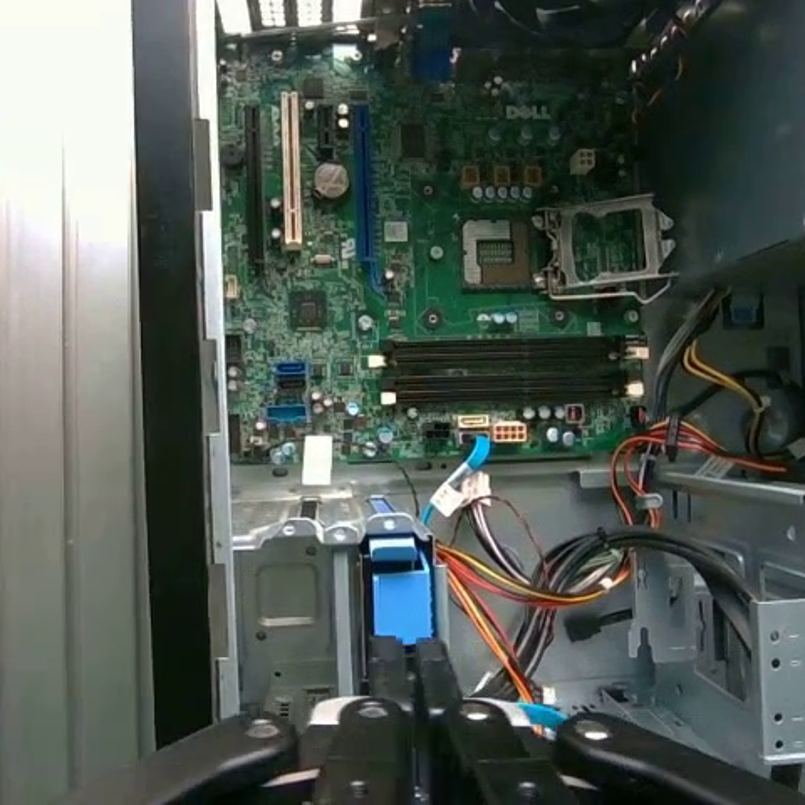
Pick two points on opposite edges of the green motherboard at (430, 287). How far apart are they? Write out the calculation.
True size ≈ 21.8 cm
Opposite edges: (427, 84), (434, 455)
Apparent size = √((434 − 427)² + (455 − 84)²) = 371 px
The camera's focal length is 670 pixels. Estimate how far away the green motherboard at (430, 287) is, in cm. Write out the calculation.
Depth = focal length × true size ÷ apparent size = 670 × 21.8 ÷ 371 = 39.4 cm
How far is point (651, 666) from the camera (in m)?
0.403
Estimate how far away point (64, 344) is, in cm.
39.0
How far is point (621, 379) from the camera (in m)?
0.382
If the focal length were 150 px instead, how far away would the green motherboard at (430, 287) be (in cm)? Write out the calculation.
Depth = focal length × true size ÷ apparent size = 150 × 21.8 ÷ 371 = 8.8 cm
